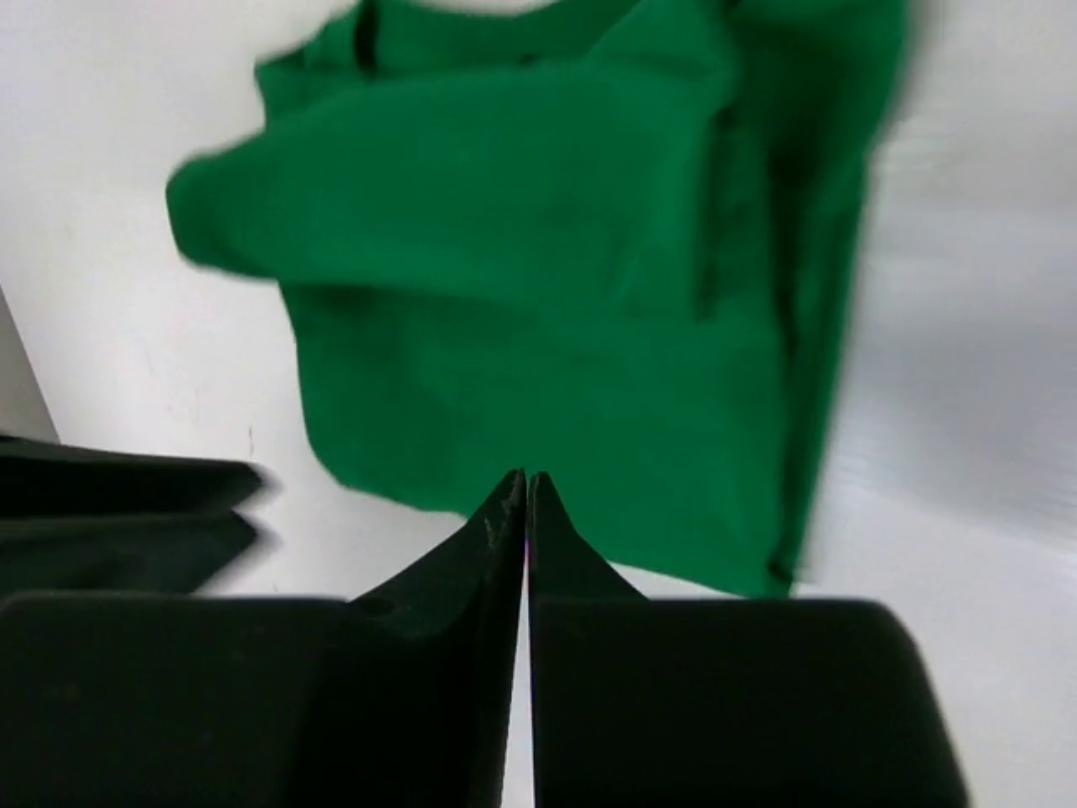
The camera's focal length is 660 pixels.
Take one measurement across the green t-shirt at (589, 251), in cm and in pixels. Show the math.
True span ≈ 22.5 cm
Edges: (178, 170), (846, 302)
Span in pixels = √((846 - 178)² + (302 - 170)²) = 681 px
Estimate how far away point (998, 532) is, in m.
0.194
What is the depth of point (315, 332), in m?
0.277
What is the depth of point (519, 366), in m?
0.229
